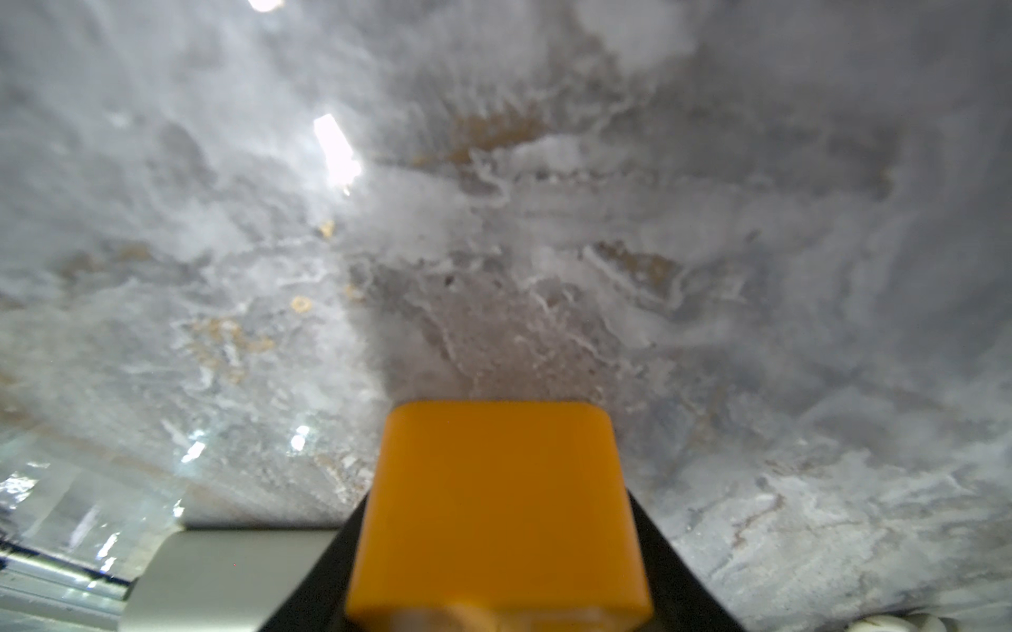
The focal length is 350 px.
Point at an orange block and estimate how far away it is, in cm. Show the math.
Location: (497, 543)
Edge pixels: (363, 517), (631, 517)
Apparent size = 631 - 363 = 268 px
Physical size ~ 4.5 cm
Depth = focal length * physical size / apparent size = 350 * 4.5 / 268 = 5.9 cm
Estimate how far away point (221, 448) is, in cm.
8.0
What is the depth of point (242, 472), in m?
0.086
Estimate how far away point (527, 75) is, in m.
0.036
